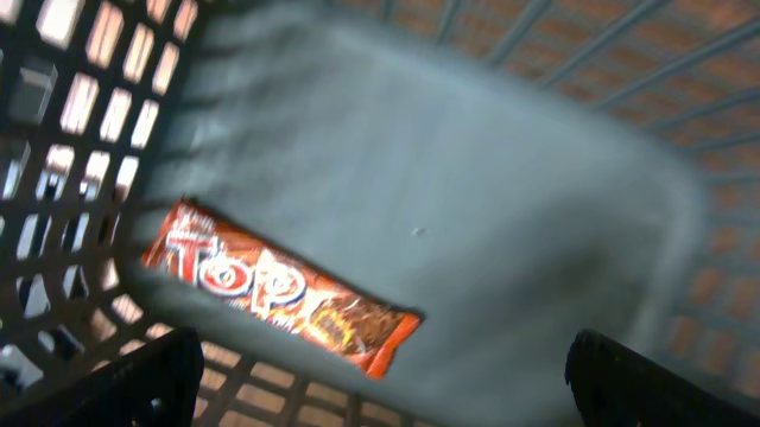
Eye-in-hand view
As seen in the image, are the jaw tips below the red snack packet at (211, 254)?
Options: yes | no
yes
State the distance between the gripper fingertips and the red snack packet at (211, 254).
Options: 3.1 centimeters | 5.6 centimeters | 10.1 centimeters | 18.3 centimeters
18.3 centimeters
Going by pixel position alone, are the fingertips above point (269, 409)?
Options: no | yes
yes
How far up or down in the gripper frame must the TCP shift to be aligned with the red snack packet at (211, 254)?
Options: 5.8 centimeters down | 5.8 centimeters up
5.8 centimeters down
